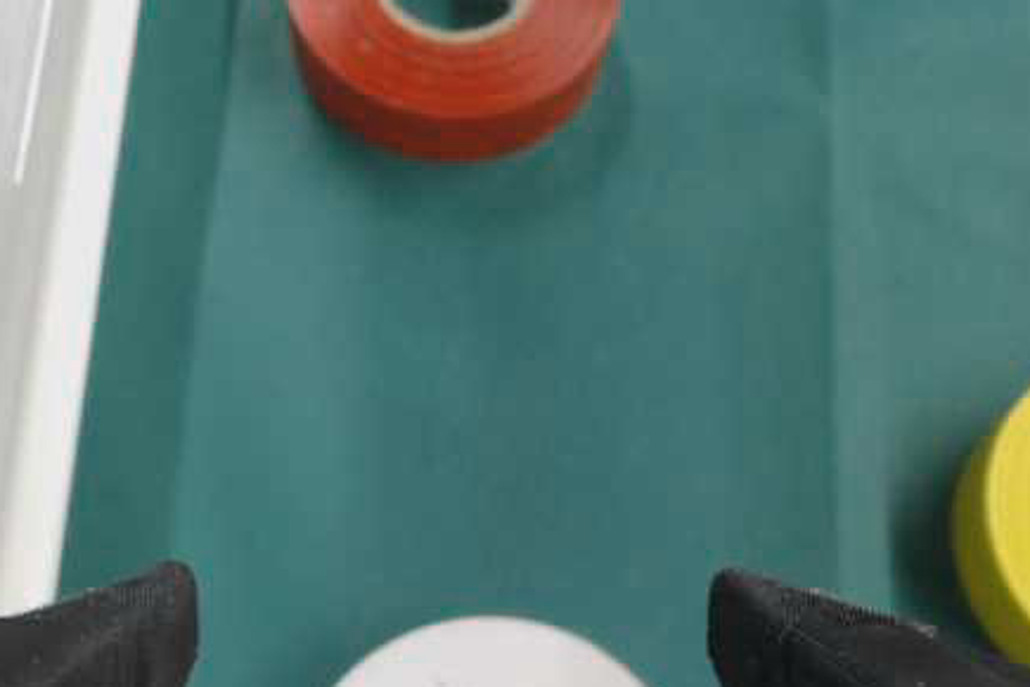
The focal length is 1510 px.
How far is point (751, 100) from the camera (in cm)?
35.0
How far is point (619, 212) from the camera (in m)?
0.338
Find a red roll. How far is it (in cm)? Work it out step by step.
Pixel: (427, 93)
Opposite edges: (304, 71), (597, 71)
Size in the image = 597 - 304 = 293 px
Real size ~ 6.5 cm
Depth = focal length * real size / size in the image = 1510 * 6.5 / 293 = 33.5 cm
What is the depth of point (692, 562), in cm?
31.2
